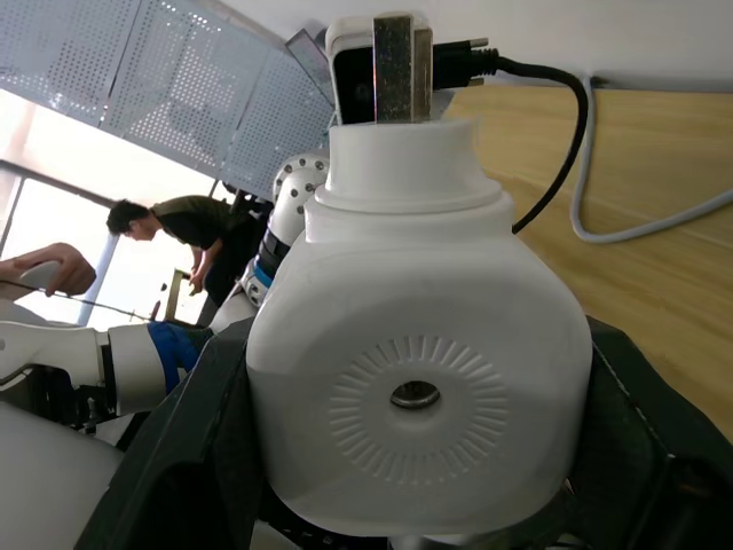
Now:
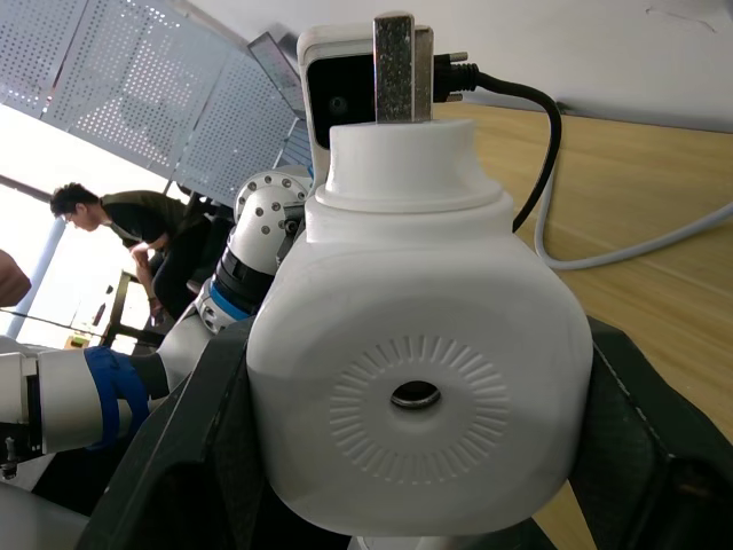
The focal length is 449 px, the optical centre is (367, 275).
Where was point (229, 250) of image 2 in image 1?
[269, 231]
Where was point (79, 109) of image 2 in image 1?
[132, 116]
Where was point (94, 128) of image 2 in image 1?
[146, 133]
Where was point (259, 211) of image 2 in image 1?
[294, 192]
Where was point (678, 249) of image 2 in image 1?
[719, 216]
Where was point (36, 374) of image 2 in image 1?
[108, 344]
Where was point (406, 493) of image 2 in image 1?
moved
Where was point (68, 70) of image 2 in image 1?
[121, 80]
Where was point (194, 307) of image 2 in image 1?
[240, 286]
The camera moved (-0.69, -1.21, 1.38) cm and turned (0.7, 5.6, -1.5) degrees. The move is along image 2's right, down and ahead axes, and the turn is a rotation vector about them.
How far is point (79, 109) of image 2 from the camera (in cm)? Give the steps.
Same point in image 1: (132, 116)
Lens distortion: small
Corrected for the turn = (132, 116) rotated by (-0.7, -5.6, 1.5) degrees = (79, 106)
Disparity in y = 106 − 109 = -3 px, too small to triangulate
Depth by eye ≈ 120.5 cm
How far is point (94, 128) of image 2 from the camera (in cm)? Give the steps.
Same point in image 1: (146, 133)
Lens distortion: small
Corrected for the turn = (146, 133) rotated by (-0.7, -5.6, 1.5) degrees = (94, 125)
Disparity in y = 125 − 128 = -3 px, too small to triangulate
Depth by eye ≈ 123.9 cm
